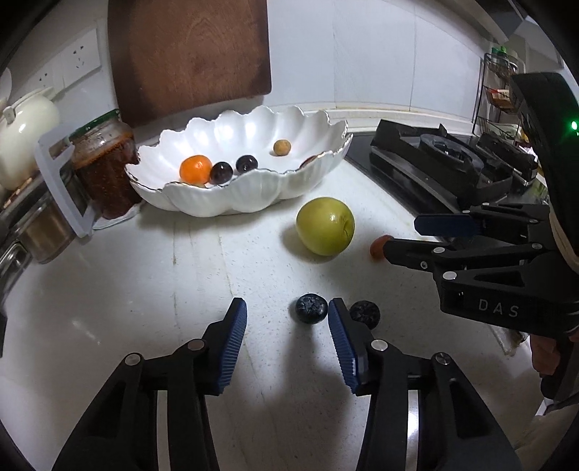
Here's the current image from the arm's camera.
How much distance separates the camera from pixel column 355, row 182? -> approx. 27.2cm
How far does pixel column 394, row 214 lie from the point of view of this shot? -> approx. 22.5cm
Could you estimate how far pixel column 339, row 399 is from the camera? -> approx. 11.0cm
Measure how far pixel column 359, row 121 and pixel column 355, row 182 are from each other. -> approx. 27.8cm
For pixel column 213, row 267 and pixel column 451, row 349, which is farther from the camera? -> pixel column 213, row 267
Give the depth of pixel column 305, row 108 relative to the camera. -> approx. 39.7cm
